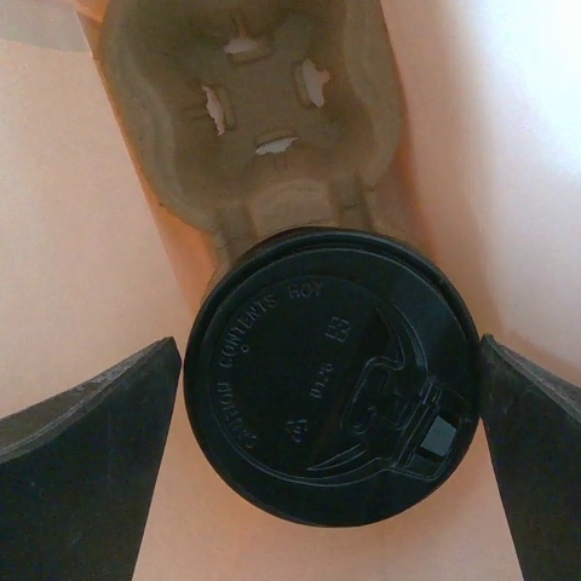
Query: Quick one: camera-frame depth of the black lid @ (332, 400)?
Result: Estimated at 5.4 in.
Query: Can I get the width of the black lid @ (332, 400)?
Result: Around 3.0 in, I'd say.
